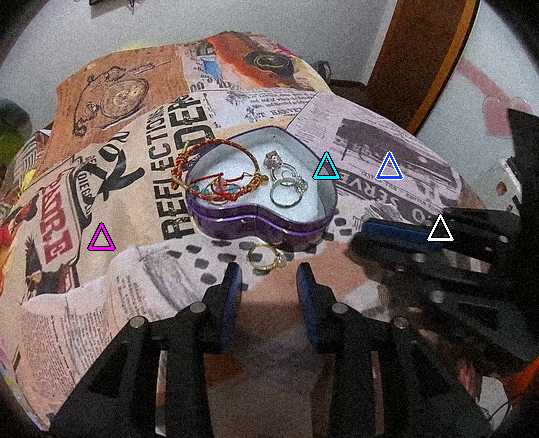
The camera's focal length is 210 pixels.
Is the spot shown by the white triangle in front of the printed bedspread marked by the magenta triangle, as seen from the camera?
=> yep
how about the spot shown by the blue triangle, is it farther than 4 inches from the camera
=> yep
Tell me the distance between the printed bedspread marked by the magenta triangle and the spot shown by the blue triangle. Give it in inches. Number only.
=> 11.4
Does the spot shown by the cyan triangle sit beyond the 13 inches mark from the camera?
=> nope
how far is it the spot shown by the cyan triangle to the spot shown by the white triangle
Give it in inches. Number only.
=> 4.8
